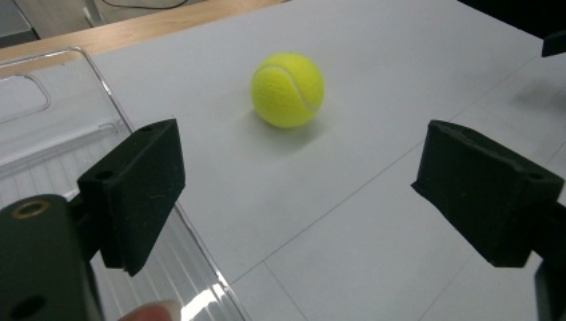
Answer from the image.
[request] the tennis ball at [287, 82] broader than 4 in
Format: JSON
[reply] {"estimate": false}
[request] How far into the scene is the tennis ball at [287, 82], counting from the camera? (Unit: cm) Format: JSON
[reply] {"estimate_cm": 23.4}
